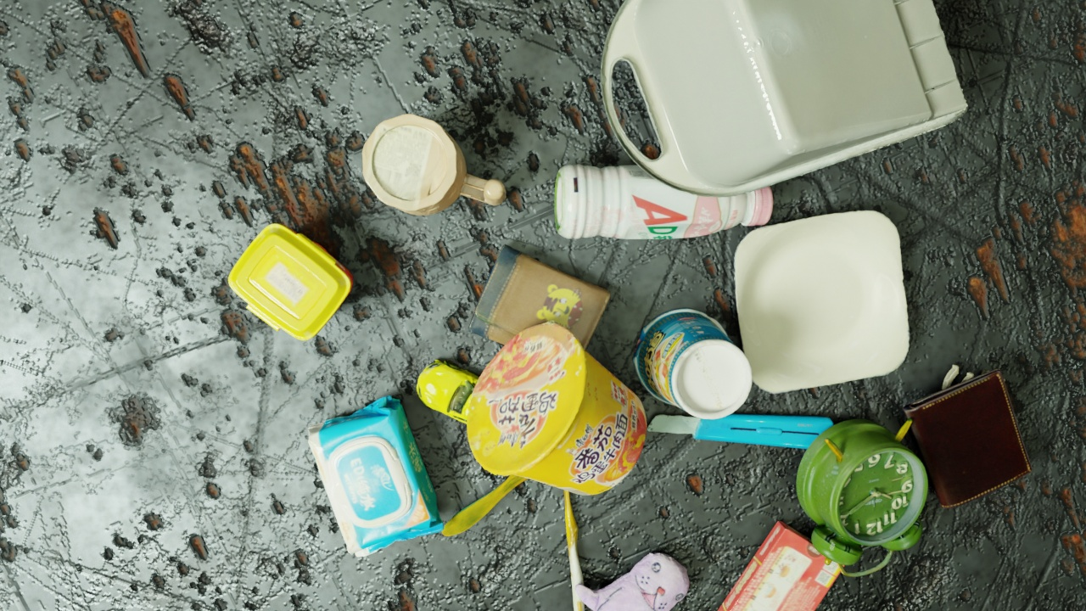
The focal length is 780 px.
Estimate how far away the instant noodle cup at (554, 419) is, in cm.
69.5
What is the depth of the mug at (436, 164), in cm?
68.5
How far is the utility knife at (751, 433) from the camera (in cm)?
77.1
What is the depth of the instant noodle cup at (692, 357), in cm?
71.5
